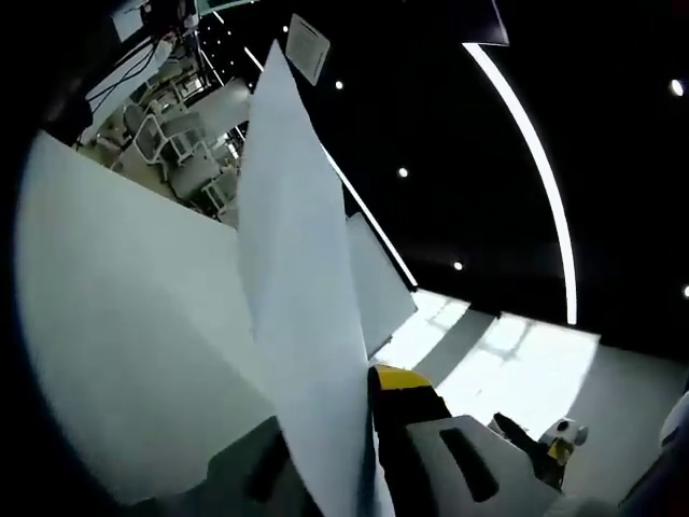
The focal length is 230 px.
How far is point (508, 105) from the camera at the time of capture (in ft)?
3.601

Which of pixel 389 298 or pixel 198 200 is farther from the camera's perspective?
pixel 198 200

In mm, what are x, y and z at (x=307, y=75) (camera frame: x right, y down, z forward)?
(-833, -2607, 2372)

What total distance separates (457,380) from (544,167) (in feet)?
8.815

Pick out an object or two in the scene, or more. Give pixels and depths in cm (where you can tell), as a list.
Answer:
- broader sheet (129,345)
- long curved ceiling light (547,172): 119.3 cm

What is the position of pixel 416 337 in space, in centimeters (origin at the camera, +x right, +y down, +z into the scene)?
(90.4, 141.2, 384.5)

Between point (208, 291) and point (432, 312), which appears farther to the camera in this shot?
point (432, 312)

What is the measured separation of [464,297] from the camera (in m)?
3.879

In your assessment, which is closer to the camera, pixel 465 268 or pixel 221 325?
pixel 221 325

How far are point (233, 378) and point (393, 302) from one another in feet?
4.943

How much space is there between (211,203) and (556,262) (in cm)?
484.2

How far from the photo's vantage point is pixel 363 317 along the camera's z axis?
4.916 feet

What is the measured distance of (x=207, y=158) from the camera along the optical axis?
2.364 meters

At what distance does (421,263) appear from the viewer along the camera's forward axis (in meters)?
4.498

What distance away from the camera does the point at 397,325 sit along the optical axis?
165.7cm

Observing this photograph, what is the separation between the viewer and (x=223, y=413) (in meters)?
0.095

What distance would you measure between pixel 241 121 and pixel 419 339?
6.691m

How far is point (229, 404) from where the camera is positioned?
0.108 meters
